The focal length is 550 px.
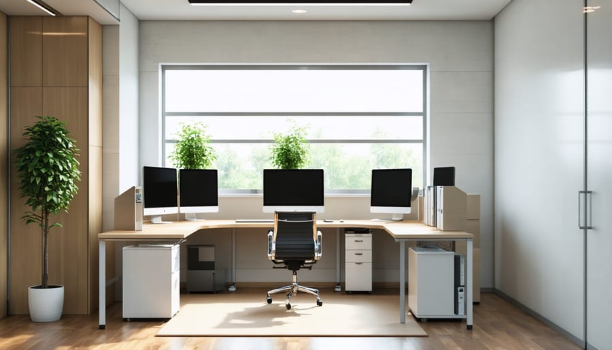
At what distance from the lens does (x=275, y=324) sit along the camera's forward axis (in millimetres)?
4742

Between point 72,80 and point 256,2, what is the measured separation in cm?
198

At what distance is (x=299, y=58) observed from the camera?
6.36m

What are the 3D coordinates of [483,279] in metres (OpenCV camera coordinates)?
(2.04, 1.20, 6.28)

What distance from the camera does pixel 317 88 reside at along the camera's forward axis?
6543 millimetres

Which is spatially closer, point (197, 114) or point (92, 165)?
point (92, 165)

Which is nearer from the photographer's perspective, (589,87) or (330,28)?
(589,87)

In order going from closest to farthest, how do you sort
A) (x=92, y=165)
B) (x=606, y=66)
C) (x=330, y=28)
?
1. (x=606, y=66)
2. (x=92, y=165)
3. (x=330, y=28)

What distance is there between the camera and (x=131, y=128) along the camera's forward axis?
6.06 metres

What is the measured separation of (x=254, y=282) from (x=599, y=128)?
158 inches

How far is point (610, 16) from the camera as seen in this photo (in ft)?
12.4

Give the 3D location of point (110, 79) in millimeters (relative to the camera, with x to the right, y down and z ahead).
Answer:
(-2011, -983, 5621)

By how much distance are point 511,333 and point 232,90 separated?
13.2 feet

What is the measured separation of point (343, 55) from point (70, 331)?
13.2 feet

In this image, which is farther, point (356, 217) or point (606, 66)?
point (356, 217)

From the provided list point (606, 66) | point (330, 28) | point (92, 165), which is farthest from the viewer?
point (330, 28)

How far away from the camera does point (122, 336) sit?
175 inches

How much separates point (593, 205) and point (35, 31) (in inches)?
202

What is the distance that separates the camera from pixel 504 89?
5.92m

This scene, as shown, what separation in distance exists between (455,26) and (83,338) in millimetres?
5031

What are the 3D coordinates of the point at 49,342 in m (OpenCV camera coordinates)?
(-2.03, 1.32, 4.32)

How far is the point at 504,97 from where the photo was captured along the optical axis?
595 cm

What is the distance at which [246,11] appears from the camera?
6.00 meters
